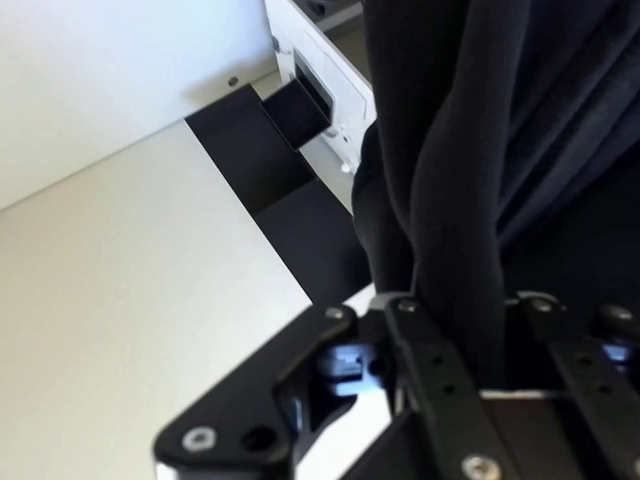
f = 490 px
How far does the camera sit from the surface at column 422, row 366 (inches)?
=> Looking through the camera, the surface at column 422, row 366 is about 3.7 inches away.
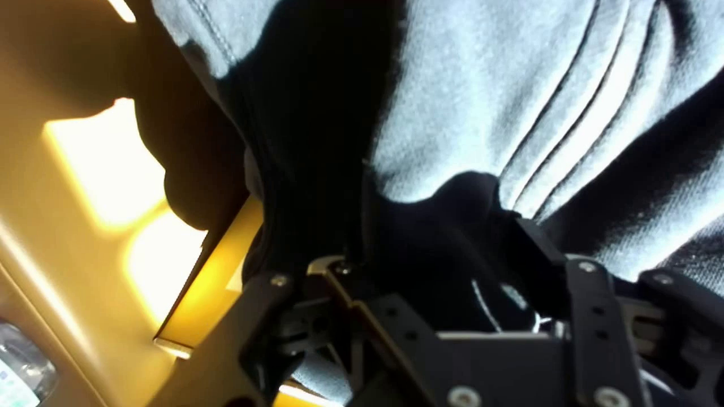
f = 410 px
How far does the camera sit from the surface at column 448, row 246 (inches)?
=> Looking through the camera, the surface at column 448, row 246 is about 5.2 inches away.
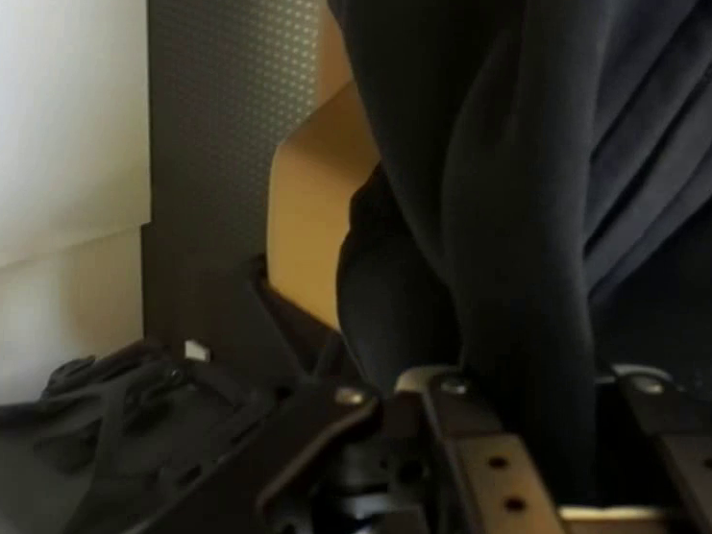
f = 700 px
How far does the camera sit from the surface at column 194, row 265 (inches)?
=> Looking through the camera, the surface at column 194, row 265 is about 82.4 inches away.
